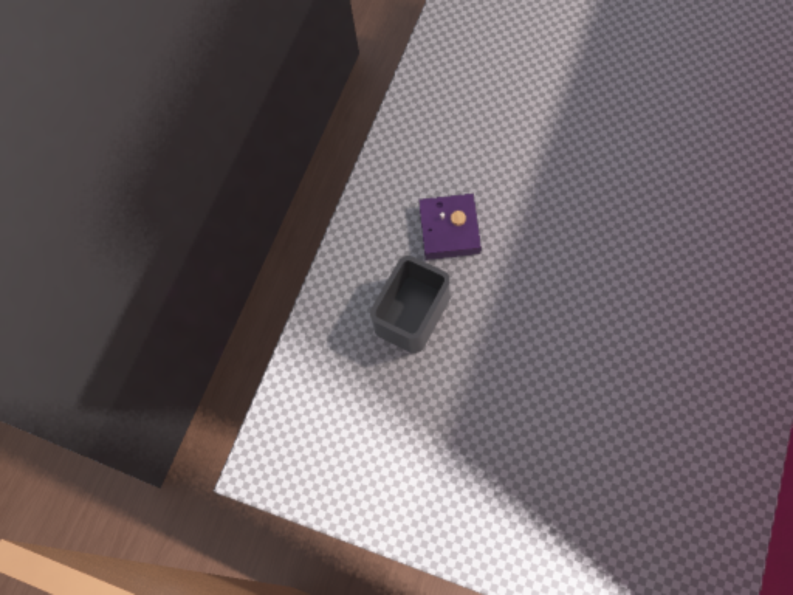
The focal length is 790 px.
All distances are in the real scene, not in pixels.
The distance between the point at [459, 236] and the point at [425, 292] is 8.5 cm.
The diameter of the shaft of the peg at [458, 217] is 1.8 cm.
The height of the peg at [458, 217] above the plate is 0.6 cm.
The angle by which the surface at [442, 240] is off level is 0°.
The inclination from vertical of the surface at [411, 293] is 89°.
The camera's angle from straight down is 22°.
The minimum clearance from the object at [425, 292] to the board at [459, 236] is 2.4 cm.
